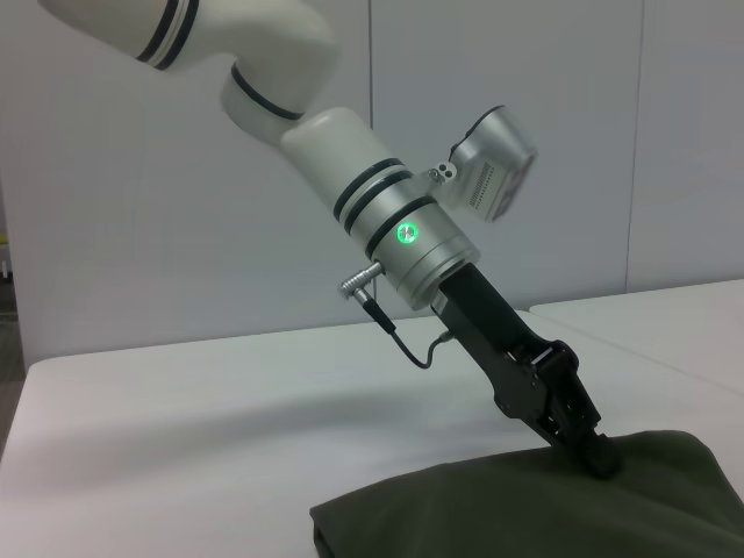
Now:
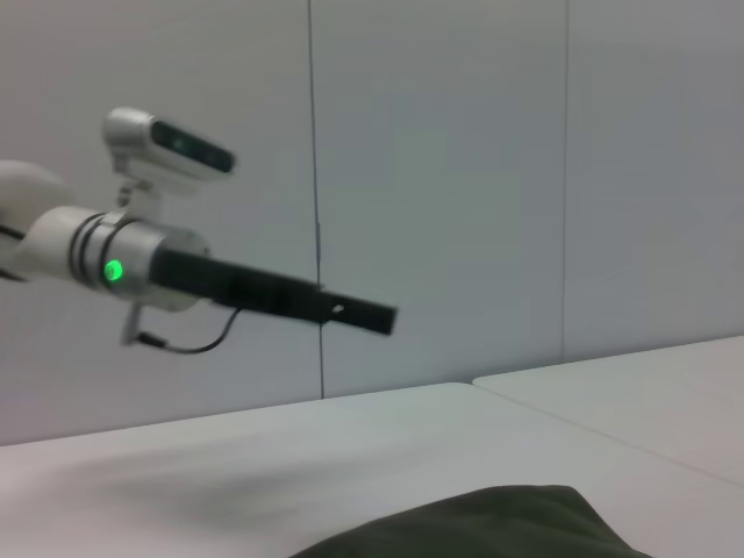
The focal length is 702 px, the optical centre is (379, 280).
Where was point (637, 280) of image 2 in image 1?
[710, 208]
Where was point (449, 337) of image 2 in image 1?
[506, 263]
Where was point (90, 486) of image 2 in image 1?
[149, 396]
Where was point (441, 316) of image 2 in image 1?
[499, 242]
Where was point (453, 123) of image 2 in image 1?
[521, 35]
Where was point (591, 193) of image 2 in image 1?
[666, 113]
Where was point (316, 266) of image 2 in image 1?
hidden
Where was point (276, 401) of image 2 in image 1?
[329, 322]
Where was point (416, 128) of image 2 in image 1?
[480, 40]
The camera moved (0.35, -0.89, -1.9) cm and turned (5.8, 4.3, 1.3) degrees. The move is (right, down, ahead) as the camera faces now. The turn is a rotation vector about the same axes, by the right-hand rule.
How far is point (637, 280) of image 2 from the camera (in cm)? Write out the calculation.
Same point in image 1: (710, 208)
Lens distortion: small
Corrected for the turn = (710, 208) rotated by (-5.8, -4.3, -1.3) degrees = (645, 274)
Parallax in x = 645 − 637 = 8 px, too small to triangulate
Depth ≈ 112.9 cm
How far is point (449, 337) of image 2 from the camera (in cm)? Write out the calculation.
Same point in image 1: (506, 263)
Lens distortion: small
Corrected for the turn = (506, 263) rotated by (-5.8, -4.3, -1.3) degrees = (453, 332)
Parallax in y = 332 − 337 = -5 px, too small to triangulate
Depth ≈ 98.4 cm
